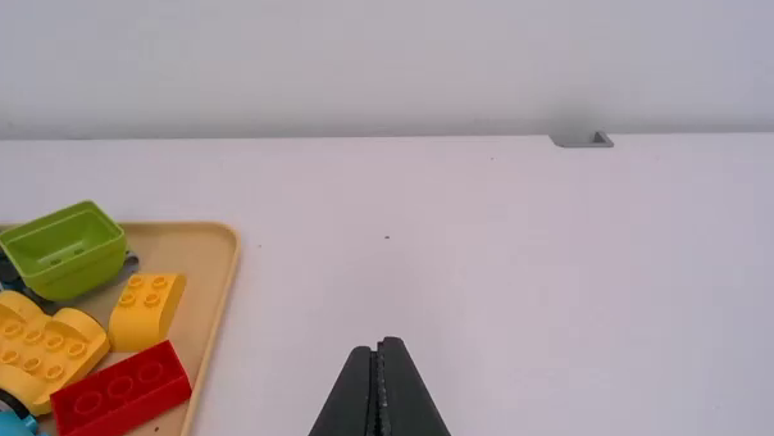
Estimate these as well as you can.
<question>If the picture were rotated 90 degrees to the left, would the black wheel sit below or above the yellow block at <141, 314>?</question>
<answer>Below</answer>
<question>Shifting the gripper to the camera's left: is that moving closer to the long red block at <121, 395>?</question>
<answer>Yes</answer>
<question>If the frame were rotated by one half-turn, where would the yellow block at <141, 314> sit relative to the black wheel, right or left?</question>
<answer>Left</answer>
